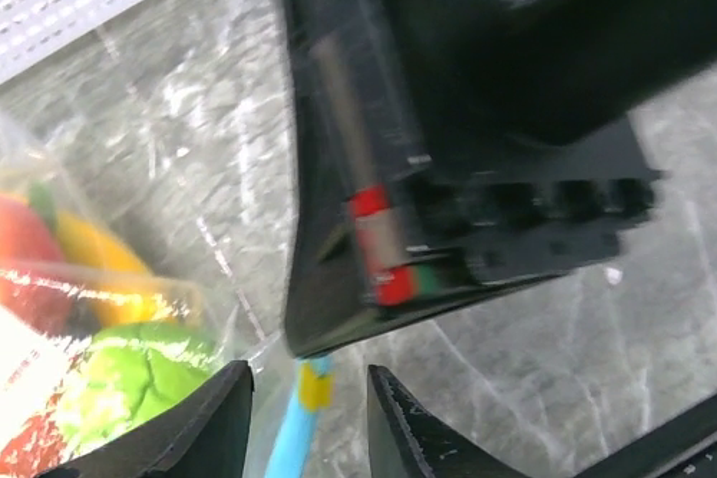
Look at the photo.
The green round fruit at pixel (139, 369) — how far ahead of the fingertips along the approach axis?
approx. 0.03 m
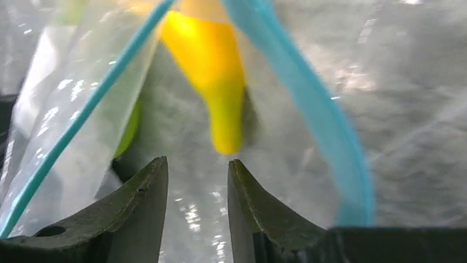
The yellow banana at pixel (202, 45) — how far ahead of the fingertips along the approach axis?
approx. 0.04 m
